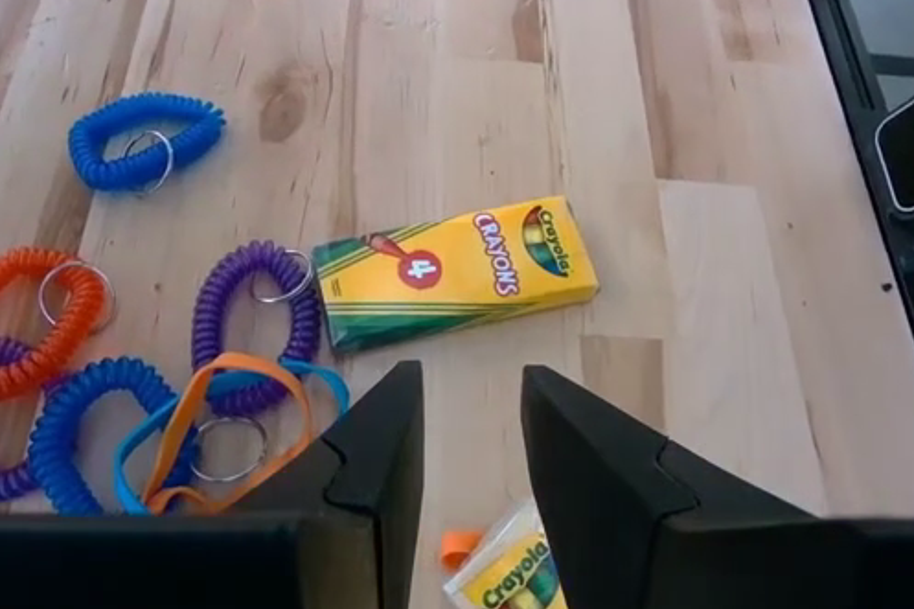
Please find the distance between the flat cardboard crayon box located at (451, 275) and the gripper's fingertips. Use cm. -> 10.2
